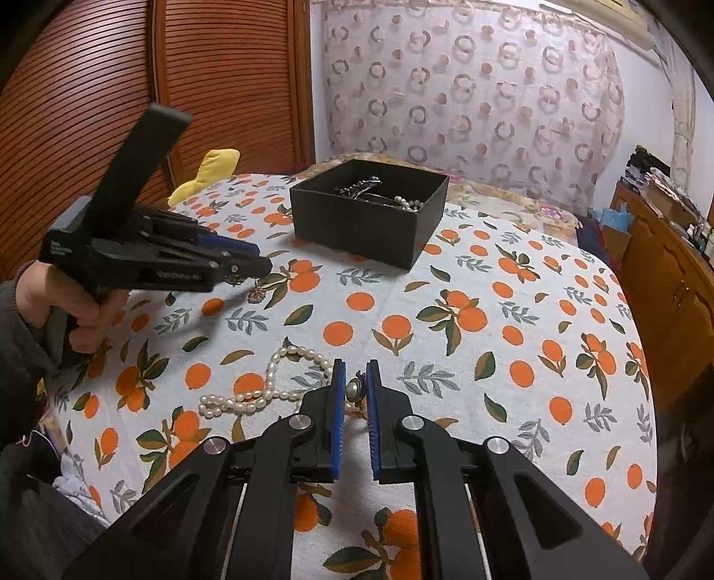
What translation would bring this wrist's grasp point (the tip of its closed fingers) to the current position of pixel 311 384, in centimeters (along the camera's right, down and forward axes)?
(-2.8, 1.5, 3.2)

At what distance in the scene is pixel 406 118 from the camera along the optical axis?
1.72 meters

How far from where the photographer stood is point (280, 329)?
19.3cm

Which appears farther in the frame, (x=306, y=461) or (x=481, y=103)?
(x=481, y=103)

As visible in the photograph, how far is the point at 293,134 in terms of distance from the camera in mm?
1178

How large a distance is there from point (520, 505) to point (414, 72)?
2.23 meters

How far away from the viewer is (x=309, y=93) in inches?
66.88

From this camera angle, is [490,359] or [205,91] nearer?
[490,359]

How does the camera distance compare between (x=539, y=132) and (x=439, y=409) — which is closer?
(x=439, y=409)

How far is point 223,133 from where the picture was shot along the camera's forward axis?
0.81 meters

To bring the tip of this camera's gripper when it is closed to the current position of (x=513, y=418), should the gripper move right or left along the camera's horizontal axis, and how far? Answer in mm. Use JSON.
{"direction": "right", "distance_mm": 97}

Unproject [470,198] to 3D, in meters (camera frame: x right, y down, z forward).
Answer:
(0.503, -0.448, 1.072)

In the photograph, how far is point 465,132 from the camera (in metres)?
1.60

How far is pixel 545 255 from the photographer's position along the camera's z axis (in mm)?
267

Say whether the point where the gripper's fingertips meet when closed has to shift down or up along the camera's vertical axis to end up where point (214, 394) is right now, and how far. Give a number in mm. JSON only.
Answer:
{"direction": "down", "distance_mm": 23}

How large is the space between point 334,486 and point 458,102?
7.050 ft

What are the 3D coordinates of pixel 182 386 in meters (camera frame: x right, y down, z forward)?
(-0.119, 0.059, 0.155)

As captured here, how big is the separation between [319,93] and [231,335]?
237.3cm

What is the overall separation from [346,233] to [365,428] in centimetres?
17.1

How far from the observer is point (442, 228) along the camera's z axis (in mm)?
299

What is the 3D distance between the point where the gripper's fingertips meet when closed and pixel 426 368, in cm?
6.0

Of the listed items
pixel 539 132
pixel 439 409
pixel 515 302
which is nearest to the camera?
pixel 439 409

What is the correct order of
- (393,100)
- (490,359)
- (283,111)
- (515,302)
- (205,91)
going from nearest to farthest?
(490,359)
(515,302)
(205,91)
(283,111)
(393,100)

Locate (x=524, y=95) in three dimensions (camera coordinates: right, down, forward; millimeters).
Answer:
(1146, -1399, 1203)

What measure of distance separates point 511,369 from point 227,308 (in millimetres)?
221

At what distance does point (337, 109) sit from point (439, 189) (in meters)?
2.21

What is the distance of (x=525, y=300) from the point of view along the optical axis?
21.3 cm
